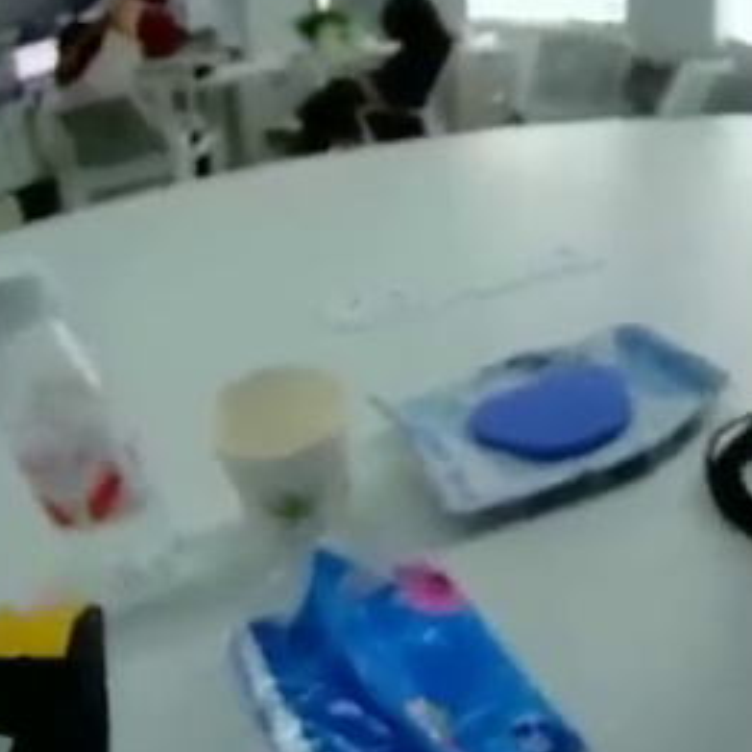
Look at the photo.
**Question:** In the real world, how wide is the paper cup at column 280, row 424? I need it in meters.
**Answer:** 0.056 m

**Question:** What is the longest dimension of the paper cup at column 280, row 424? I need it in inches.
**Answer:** 3.2 in

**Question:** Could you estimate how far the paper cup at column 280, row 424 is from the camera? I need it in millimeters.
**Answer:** 271 mm

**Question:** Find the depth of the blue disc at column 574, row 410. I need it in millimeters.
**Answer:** 374 mm

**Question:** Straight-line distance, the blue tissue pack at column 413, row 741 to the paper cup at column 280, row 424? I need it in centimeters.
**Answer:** 15.0 cm

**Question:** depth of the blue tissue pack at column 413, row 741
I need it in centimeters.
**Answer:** 18.5 cm

